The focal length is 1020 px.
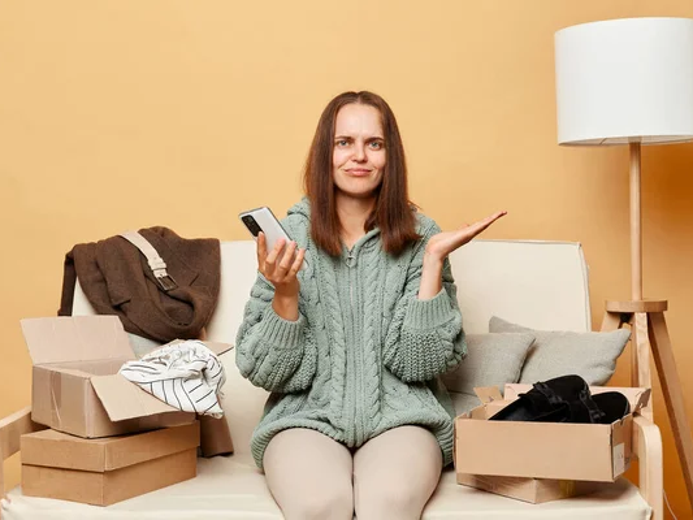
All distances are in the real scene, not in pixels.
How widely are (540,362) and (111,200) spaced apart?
56.9 inches

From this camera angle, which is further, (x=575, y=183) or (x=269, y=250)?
(x=575, y=183)

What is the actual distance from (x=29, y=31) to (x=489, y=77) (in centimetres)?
140

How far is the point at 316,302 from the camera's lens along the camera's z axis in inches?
86.9

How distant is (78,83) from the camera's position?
3086mm

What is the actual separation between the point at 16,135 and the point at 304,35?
930mm

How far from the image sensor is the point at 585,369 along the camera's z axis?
2245mm

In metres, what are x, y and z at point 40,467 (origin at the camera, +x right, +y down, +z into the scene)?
(-0.60, 0.41, 2.01)

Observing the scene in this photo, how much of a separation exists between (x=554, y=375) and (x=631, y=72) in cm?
75

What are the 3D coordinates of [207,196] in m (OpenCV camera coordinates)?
(-0.42, -0.19, 3.08)

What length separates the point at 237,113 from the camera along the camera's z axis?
121 inches

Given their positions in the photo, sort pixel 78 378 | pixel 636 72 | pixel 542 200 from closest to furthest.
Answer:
pixel 78 378 → pixel 636 72 → pixel 542 200

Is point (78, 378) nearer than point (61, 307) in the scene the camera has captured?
Yes

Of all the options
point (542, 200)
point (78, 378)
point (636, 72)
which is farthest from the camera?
point (542, 200)

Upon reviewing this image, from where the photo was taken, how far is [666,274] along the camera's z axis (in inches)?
121

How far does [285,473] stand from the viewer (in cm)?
194

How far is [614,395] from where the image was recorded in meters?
2.04

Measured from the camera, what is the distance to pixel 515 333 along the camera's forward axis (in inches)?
93.4

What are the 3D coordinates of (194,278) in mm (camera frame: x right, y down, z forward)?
(-380, 47, 2543)

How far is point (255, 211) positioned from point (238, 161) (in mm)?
1096

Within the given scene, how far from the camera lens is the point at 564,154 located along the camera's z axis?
10.1 ft

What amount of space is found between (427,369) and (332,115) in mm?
597
